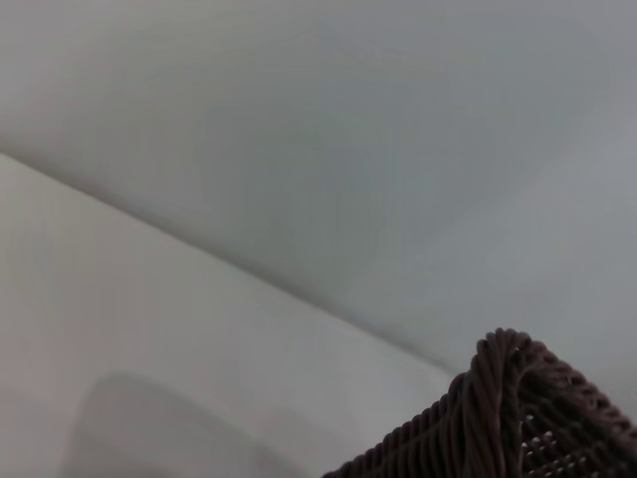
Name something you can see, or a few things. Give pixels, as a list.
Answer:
- basket [508,417]

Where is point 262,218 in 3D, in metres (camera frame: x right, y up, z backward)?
(-0.037, 0.017, -0.453)

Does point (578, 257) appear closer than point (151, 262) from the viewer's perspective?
No

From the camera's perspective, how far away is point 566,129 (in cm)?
45.1

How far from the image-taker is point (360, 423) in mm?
479

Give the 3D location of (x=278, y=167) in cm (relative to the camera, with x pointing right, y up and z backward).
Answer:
(-2.3, 5.1, -41.7)

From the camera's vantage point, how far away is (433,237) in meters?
0.518

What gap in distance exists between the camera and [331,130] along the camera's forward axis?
0.402 m

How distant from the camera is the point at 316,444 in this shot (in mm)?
419

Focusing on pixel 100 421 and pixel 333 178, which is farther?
pixel 333 178

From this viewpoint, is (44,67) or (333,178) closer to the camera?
(44,67)

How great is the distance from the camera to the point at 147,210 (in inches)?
16.52

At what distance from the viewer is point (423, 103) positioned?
0.401 metres

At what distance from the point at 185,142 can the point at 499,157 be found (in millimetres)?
233

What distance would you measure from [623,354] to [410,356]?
34.7 centimetres

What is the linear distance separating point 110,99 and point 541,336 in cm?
55.4

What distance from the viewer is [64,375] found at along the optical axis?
297 mm

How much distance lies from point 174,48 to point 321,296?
0.282 m
